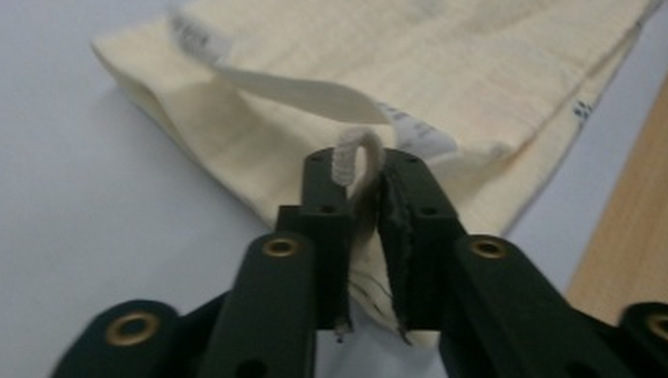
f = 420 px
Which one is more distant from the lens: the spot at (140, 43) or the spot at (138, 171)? The spot at (140, 43), by depth.
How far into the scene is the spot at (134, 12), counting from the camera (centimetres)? Somewhere near 18.6 cm.
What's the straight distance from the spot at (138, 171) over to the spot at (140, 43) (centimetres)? About 6.1 cm apart.
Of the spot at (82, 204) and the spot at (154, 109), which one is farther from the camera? The spot at (154, 109).
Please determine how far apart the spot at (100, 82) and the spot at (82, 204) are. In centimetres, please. Estimated: 5.5 cm.
